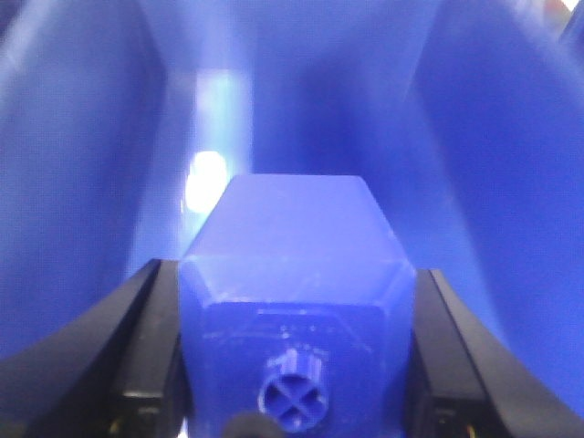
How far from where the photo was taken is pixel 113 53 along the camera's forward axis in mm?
374

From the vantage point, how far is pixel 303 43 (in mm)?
462

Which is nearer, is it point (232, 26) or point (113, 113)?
point (113, 113)

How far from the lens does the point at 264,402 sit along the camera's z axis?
81mm

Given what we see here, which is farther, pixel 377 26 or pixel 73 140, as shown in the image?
pixel 377 26

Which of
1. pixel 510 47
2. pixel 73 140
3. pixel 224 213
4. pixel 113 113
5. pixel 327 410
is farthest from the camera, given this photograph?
pixel 113 113

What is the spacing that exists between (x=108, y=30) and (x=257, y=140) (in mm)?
157

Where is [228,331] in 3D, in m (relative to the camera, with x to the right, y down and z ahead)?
(-0.009, 0.023, 0.077)

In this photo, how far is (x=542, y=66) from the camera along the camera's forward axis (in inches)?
11.62

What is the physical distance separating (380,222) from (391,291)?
25mm

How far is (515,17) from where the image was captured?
32.6 cm

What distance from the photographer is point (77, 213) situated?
12.00 inches

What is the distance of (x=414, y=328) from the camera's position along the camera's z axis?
8.7 cm

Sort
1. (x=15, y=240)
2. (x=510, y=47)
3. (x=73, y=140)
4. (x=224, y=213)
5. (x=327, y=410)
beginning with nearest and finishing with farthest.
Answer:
(x=327, y=410)
(x=224, y=213)
(x=15, y=240)
(x=73, y=140)
(x=510, y=47)

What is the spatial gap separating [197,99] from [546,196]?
32.8 centimetres

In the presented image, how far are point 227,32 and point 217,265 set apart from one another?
408 millimetres

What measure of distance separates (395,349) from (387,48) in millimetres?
444

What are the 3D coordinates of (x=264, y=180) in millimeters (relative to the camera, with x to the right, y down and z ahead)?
(-5, -5, 128)

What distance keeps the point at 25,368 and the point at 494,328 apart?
33.3cm

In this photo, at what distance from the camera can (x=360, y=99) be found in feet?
1.57

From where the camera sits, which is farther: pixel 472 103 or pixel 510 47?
pixel 472 103

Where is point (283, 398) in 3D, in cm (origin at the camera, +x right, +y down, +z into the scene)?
(0.0, 3.5, 8.0)

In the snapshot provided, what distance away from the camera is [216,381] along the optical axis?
0.265 ft
